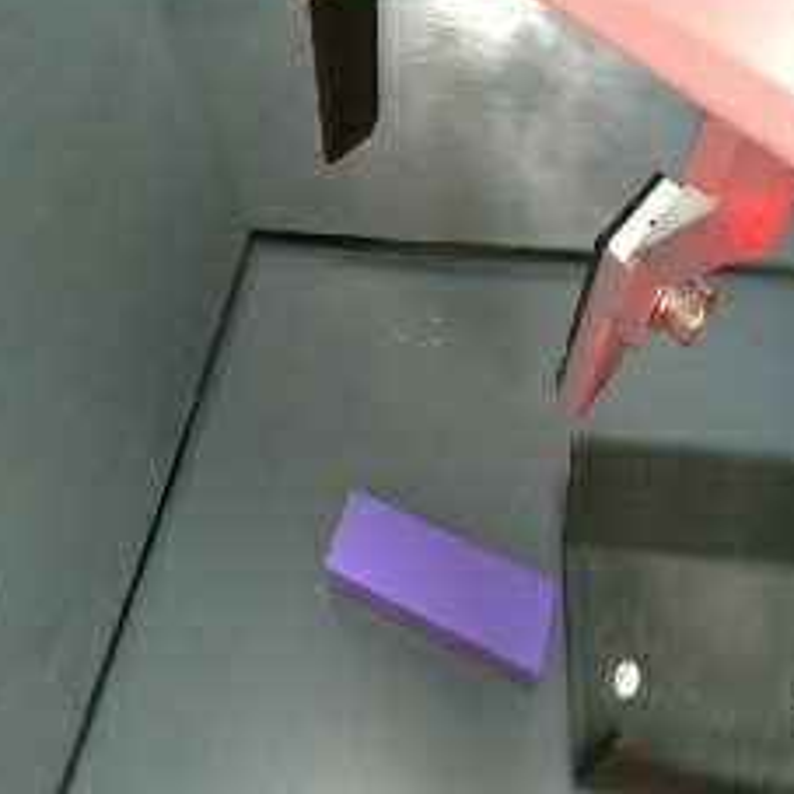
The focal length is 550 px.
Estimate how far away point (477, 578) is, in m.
0.242
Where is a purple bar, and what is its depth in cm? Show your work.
Location: (494, 610)
Opposite edges: (337, 531), (546, 636)
Size in the image = √((546 − 337)² + (636 − 531)²) = 234 px
Actual size ≈ 9.9 cm
Distance = focal length × actual size ÷ size in the image = 550 × 9.9 ÷ 234 = 23.3 cm
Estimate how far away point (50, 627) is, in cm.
23.1
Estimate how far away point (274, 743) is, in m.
0.233
